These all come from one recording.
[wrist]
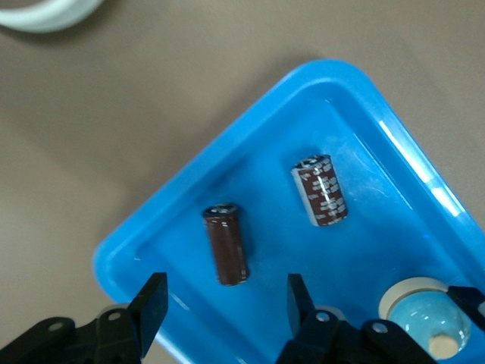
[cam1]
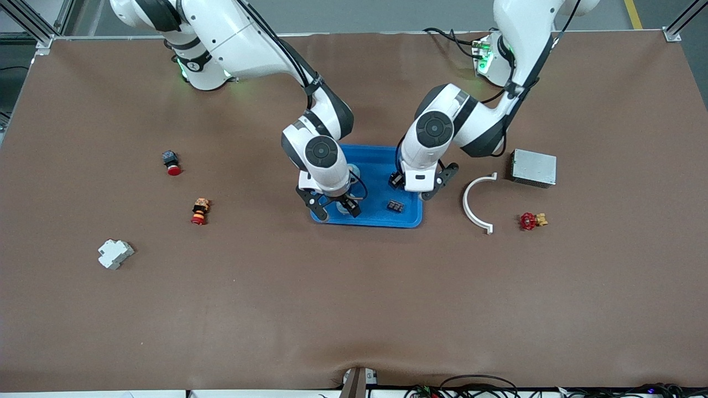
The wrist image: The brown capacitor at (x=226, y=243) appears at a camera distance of 0.23 m.
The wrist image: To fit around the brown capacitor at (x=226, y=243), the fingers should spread 0.02 m.
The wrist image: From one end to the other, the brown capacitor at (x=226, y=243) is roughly 0.06 m.
